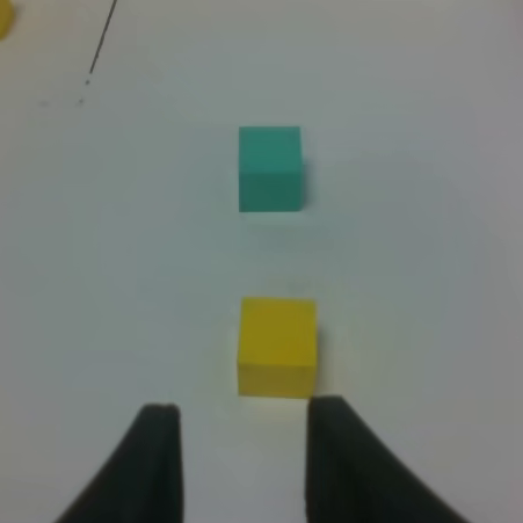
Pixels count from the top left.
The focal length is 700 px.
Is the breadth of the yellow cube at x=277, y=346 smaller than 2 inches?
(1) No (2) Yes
2
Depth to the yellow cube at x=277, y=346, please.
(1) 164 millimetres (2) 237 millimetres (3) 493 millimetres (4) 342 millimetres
4
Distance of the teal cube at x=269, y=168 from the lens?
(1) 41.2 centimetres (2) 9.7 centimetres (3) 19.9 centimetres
1
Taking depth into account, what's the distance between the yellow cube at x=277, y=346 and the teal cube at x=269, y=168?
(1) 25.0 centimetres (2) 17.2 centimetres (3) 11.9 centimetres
3
